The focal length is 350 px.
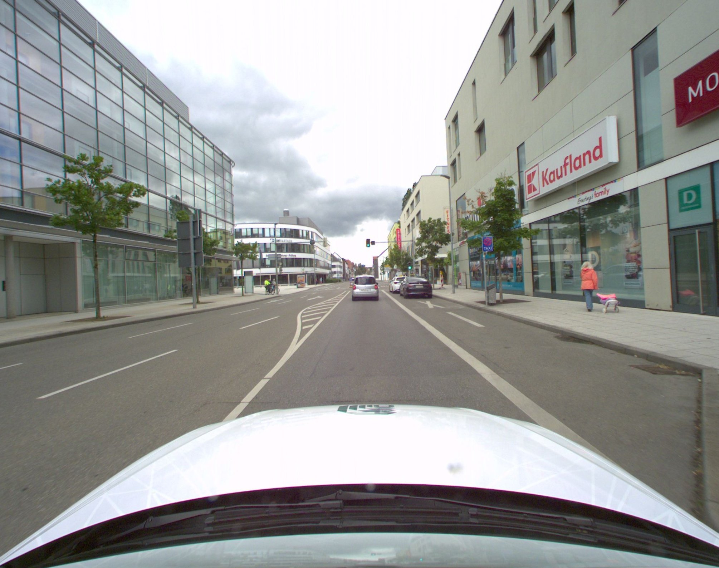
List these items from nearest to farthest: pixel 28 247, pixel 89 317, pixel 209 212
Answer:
pixel 89 317 → pixel 28 247 → pixel 209 212

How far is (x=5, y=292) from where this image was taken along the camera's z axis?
1635 cm

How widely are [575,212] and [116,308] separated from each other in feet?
84.1

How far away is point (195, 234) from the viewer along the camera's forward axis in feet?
69.4

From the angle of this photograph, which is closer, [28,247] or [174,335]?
[174,335]

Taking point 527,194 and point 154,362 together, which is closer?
point 154,362

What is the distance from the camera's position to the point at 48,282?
19.9 metres

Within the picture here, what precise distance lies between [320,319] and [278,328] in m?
2.02

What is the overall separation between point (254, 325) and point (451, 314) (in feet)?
22.6

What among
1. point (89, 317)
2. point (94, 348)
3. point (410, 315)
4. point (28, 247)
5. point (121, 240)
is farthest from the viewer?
point (121, 240)

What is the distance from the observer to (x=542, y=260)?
56.2 feet

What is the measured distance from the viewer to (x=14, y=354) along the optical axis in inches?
343

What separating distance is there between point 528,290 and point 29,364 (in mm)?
19033

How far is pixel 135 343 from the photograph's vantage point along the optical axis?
9042 mm

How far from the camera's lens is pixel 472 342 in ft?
24.5

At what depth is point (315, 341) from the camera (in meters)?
7.88

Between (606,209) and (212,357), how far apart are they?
655 inches

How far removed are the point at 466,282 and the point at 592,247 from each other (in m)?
13.2

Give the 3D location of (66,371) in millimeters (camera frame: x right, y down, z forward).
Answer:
(-5219, 1534, 6267)

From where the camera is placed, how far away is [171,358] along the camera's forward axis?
6835mm

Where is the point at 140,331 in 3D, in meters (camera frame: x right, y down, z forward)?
(-7.40, 1.57, 11.85)

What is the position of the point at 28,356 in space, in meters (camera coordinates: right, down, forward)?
(-7.83, 1.67, 8.30)

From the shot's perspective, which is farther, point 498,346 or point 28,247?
point 28,247
